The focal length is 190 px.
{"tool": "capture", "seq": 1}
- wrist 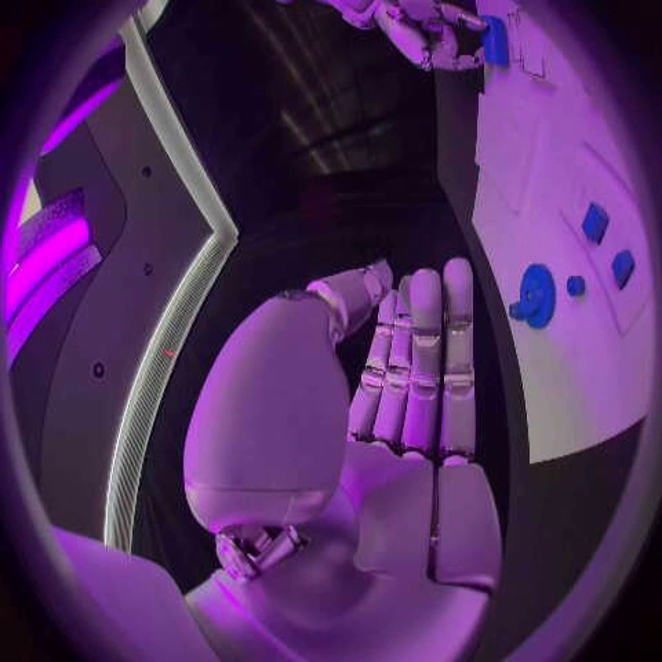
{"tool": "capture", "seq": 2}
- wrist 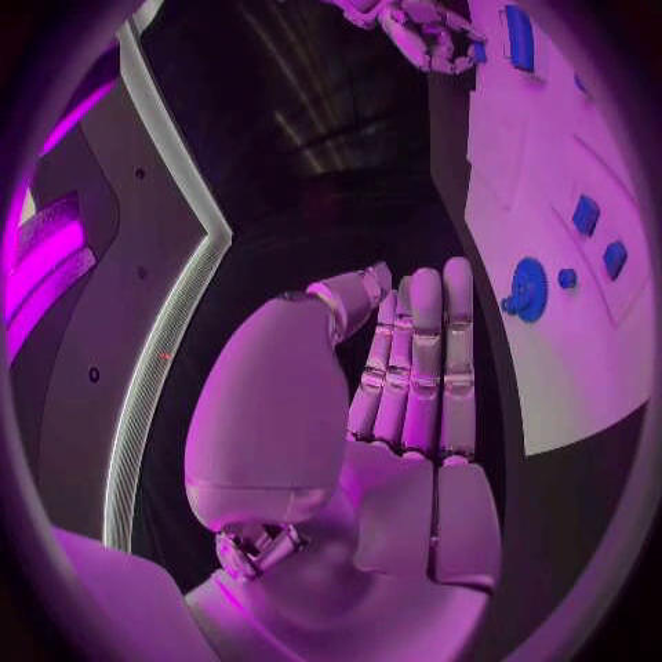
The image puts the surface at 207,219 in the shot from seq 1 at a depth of 1.26 m.
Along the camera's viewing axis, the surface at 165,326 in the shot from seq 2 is 0.96 m out.
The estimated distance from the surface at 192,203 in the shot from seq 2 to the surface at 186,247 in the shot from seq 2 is 0.36 m.
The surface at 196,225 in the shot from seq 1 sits 1.19 m from the camera.
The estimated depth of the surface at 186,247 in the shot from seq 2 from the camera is 1.14 m.
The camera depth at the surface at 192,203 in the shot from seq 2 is 1.18 m.
